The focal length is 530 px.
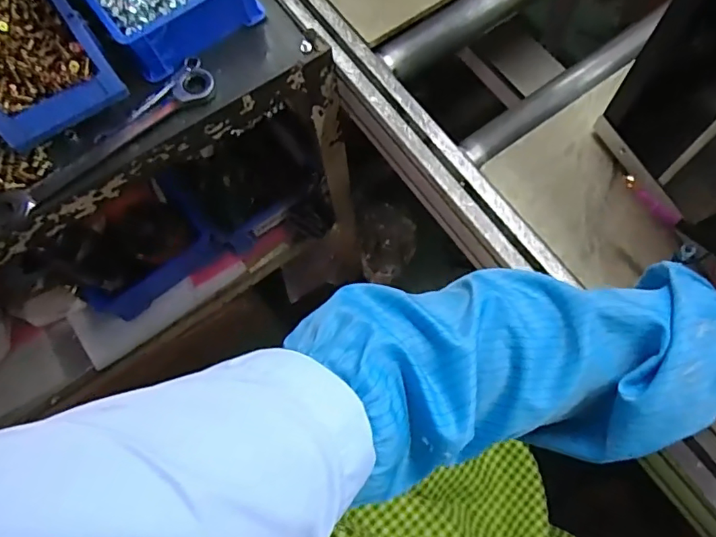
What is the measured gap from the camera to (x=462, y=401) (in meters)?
0.27

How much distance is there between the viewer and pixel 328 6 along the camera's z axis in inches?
22.71

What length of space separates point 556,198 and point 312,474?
373 millimetres

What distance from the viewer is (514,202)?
1.601 feet

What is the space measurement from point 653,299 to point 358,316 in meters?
0.16

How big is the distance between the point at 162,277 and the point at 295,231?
8.81 inches

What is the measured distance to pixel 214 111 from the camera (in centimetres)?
52.1

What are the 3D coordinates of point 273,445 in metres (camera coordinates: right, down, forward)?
(-0.031, 0.068, 0.209)

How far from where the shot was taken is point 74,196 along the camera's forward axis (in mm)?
503

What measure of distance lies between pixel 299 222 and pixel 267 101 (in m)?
0.37

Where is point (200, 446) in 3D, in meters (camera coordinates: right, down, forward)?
(-0.055, 0.062, 0.194)

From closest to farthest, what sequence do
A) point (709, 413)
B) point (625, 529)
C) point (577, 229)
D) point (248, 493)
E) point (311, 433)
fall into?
1. point (248, 493)
2. point (311, 433)
3. point (709, 413)
4. point (577, 229)
5. point (625, 529)

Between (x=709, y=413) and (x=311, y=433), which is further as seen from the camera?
(x=709, y=413)

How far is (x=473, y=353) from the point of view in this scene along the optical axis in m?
0.27

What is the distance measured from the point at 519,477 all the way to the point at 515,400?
1.171 feet

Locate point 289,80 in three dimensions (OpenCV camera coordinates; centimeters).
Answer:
(-6.8, -19.5, 54.2)

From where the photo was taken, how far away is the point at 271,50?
54.9 cm

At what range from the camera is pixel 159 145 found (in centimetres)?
51.8

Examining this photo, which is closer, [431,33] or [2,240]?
[2,240]

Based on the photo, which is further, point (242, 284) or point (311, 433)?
point (242, 284)

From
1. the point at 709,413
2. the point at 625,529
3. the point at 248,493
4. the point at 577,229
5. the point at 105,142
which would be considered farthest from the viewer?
the point at 625,529

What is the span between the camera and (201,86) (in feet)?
1.75

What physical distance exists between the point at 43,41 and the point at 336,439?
0.49 meters
